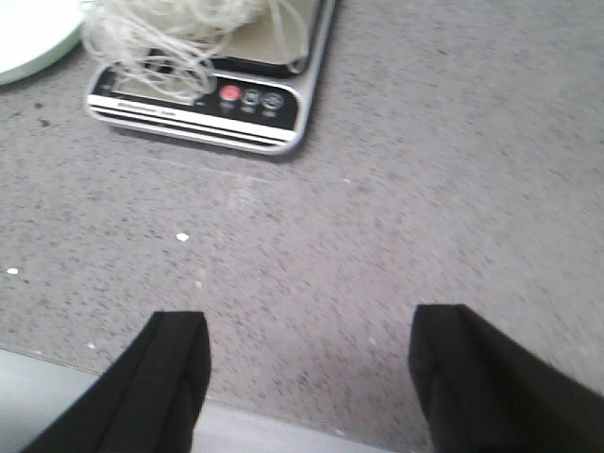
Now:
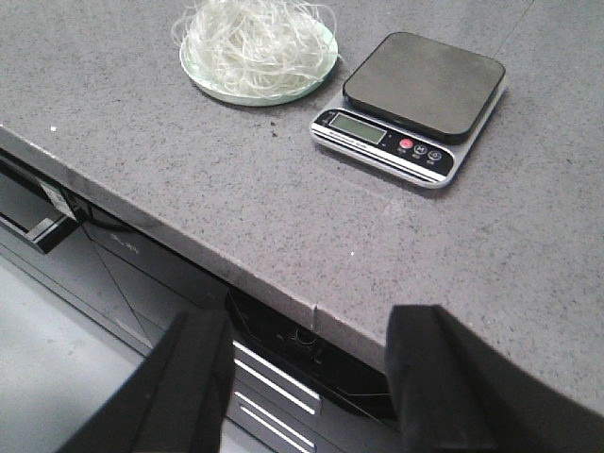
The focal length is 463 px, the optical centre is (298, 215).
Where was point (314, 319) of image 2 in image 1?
hidden
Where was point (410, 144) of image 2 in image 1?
[235, 93]
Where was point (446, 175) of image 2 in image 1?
[295, 128]
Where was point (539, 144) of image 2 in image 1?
[404, 38]
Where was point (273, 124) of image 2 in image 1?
[39, 105]
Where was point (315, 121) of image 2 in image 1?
[93, 91]
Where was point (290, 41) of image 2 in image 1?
out of view
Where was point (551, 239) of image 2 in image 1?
[443, 175]
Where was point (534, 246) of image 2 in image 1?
[425, 193]
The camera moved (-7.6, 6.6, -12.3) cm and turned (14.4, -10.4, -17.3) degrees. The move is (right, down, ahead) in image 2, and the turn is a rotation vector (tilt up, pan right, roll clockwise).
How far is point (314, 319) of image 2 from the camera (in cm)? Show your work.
Match in image 1: hidden, so can't triangulate
Depth by eye ≈ 37.7 cm
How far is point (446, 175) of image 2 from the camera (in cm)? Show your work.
Match in image 1: (295, 128)
Lens distortion: small
With the camera's turn undone = (295, 128) rotated by (-14.4, 10.4, 17.3) degrees = (387, 259)
Shift in y = 259 - 175 = 84 px
Pixels from centre = 259 - 215 = 44 px
Depth = (focal length * move down - pixels from centre * move ahead) / shift = (463 * 6.6 - 44 * (-12.3)) / 84 = (3055.8 - (-541.2)) / 84 = 3597 / 84 = 42.8 cm
